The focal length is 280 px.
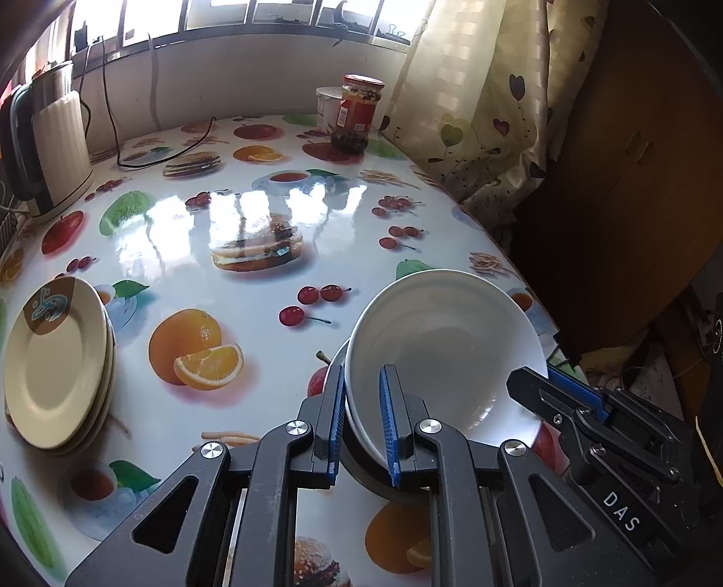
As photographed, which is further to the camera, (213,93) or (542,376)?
(213,93)

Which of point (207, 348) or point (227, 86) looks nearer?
point (207, 348)

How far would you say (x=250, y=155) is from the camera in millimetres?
363

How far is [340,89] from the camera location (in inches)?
17.24

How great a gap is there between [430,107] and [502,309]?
53.7 centimetres

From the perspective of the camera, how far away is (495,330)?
0.485 feet

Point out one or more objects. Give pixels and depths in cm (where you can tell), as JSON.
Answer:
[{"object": "curtain", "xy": [478, 113]}, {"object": "fruit-print table", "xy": [252, 325], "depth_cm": 20.8}, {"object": "white bowl", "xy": [442, 342], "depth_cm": 14.9}, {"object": "kettle", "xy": [50, 140]}, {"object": "red-lidded jar", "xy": [360, 113], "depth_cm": 36.6}]

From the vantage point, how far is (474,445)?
0.069 m

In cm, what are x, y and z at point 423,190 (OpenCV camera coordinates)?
(9.7, -17.2, 39.4)

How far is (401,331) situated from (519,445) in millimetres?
86

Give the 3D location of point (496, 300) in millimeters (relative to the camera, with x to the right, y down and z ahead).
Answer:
(79, -2, 146)

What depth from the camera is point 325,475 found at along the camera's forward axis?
6.5 centimetres

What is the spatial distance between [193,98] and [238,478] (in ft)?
2.143

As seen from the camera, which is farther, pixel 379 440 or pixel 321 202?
pixel 321 202

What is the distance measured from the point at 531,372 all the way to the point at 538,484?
0.082 metres

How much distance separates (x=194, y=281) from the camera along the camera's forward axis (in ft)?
0.710

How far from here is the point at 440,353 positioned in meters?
0.148

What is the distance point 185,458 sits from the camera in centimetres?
13.7
